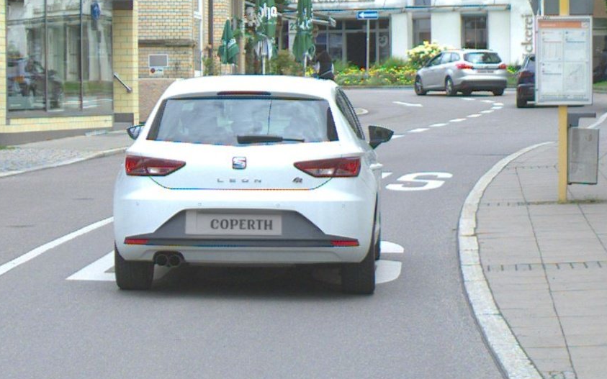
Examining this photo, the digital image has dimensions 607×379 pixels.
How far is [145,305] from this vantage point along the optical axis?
1567 cm

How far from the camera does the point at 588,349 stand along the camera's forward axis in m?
13.5

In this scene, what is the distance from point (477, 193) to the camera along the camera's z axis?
27.6 m

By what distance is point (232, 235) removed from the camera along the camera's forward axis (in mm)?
15363

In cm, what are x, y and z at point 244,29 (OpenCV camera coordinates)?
(-143, -387, 5974)

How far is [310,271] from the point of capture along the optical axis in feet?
50.8

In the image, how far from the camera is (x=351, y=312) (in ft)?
51.2

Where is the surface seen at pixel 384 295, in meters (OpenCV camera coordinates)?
(0.51, 0.68, 15.95)

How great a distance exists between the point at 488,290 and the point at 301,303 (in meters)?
1.56

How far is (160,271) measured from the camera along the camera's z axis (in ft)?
51.9

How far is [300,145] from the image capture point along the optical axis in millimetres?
15466

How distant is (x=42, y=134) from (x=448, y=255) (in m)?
22.0

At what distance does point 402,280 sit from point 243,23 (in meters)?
42.3

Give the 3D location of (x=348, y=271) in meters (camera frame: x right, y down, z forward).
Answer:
(0.28, 0.51, 15.47)

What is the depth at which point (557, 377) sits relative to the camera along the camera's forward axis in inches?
490
